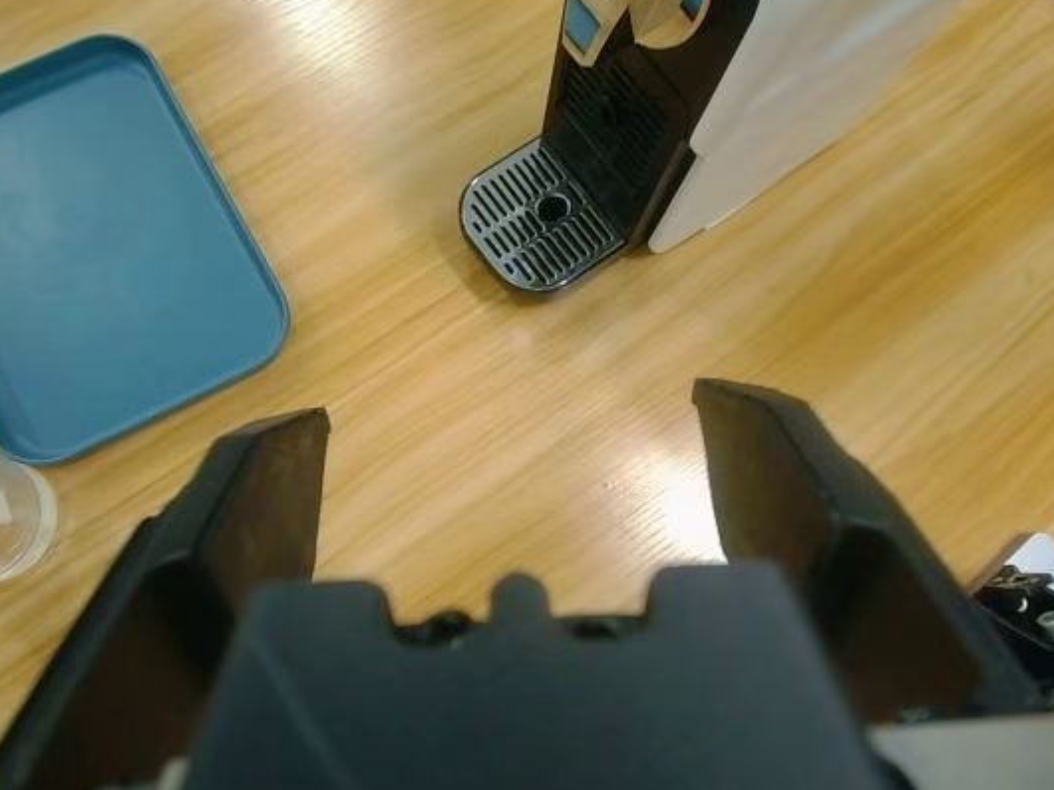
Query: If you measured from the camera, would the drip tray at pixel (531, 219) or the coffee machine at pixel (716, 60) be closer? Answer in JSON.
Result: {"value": "coffee machine"}
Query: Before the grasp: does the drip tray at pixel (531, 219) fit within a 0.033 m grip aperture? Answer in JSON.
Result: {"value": false}
